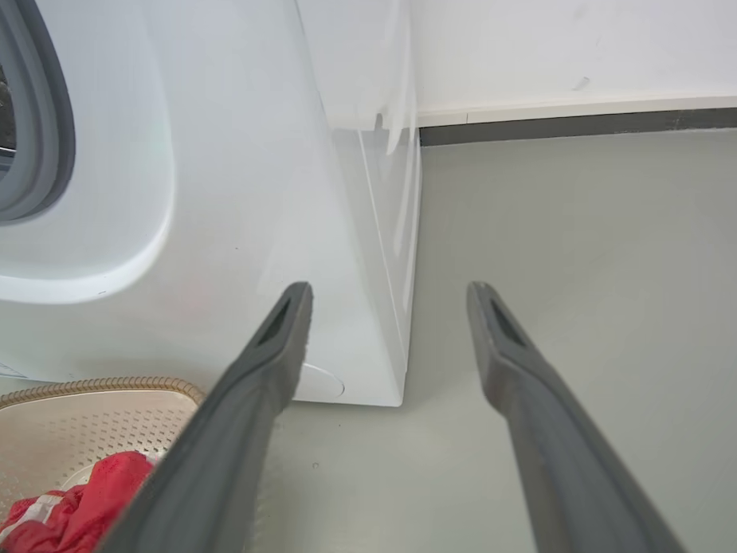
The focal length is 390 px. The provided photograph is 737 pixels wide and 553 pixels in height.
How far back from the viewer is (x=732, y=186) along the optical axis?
615 mm

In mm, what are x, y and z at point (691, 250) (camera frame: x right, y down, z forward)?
(476, -38, 551)

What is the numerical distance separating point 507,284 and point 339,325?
0.337 meters

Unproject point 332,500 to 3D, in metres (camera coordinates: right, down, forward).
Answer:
(-0.040, 0.245, 0.430)

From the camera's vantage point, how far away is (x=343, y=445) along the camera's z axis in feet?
1.535

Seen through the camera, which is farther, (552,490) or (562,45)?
(562,45)

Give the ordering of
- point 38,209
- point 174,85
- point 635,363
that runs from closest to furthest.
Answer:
1. point 174,85
2. point 38,209
3. point 635,363

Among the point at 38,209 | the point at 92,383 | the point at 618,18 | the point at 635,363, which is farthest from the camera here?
the point at 618,18

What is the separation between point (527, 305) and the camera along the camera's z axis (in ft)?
1.788

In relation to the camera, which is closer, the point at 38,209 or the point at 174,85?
the point at 174,85

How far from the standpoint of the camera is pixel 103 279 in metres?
0.338

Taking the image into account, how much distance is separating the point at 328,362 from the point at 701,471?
1.304ft

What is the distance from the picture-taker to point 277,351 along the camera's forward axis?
0.085m

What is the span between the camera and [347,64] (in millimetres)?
228

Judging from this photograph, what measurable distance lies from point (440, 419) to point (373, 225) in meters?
0.284

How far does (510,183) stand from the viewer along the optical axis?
2.361 ft

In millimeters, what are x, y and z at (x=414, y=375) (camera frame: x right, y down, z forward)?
(59, 128, 508)

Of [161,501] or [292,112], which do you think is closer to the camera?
[161,501]

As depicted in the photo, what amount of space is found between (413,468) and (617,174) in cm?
61.6

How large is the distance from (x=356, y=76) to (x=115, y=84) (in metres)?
0.135

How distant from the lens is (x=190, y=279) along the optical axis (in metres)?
0.300

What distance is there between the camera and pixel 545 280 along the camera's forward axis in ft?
1.859

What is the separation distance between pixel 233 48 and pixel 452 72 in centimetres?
66.9
